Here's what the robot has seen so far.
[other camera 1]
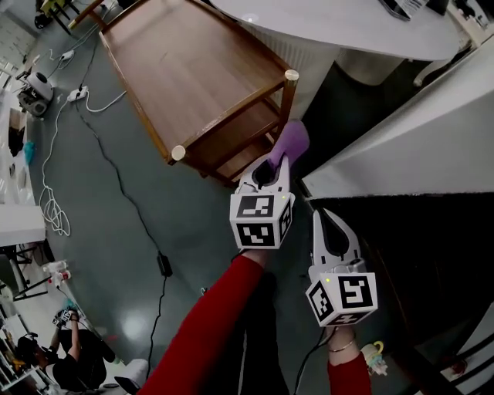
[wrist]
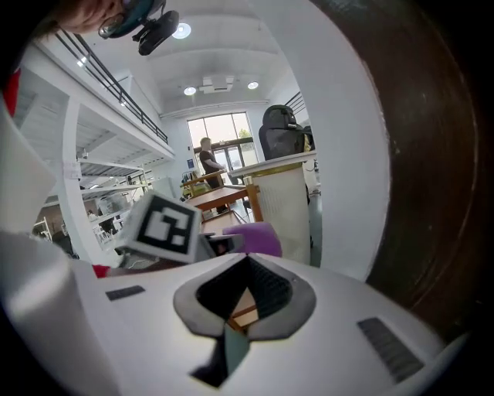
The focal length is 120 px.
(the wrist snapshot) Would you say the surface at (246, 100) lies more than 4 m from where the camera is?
yes
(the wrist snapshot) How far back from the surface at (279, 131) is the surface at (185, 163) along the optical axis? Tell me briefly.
Roughly 4.10 m farther from the camera.
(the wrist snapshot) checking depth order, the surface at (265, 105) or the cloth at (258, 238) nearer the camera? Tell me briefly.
It's the cloth at (258, 238).
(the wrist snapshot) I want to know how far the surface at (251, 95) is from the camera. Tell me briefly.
I'd say 4.76 m.
